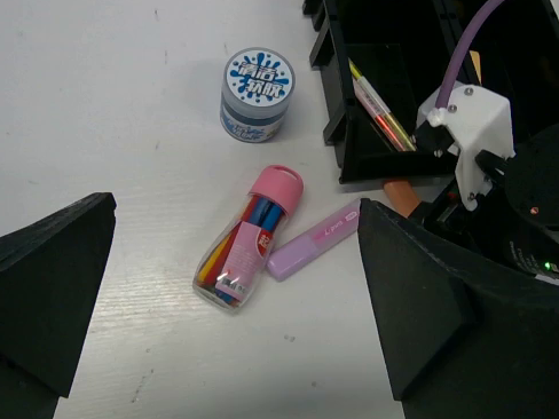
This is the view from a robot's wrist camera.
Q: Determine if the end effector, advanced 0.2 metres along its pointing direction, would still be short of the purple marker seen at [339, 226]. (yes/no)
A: No
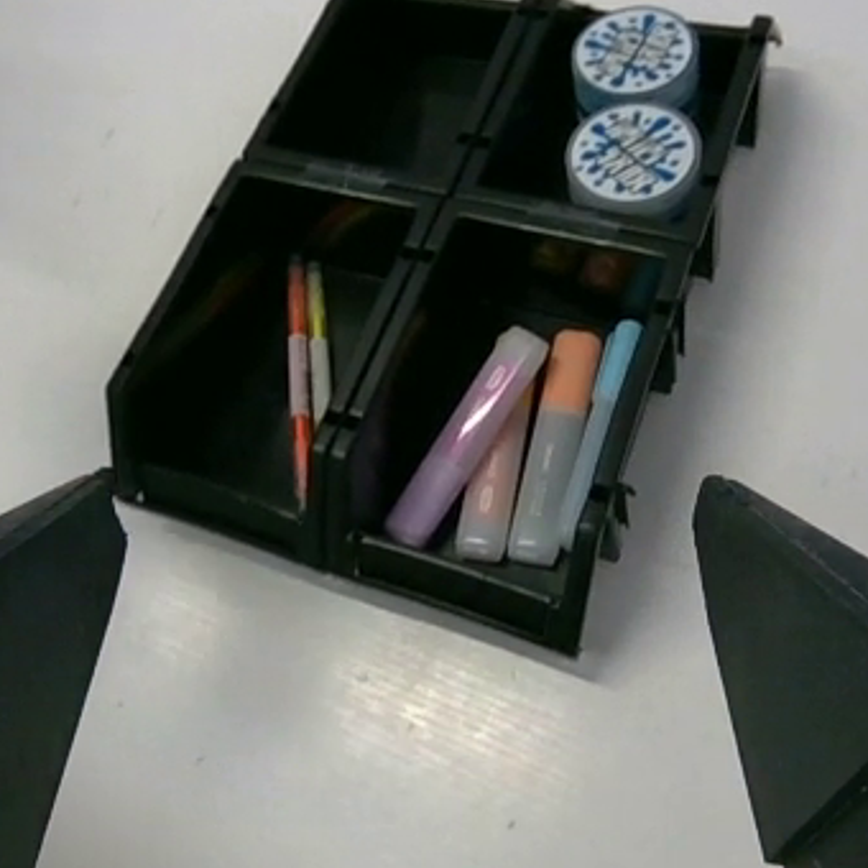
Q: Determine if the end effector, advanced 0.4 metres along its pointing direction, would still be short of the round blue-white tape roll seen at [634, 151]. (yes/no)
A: No
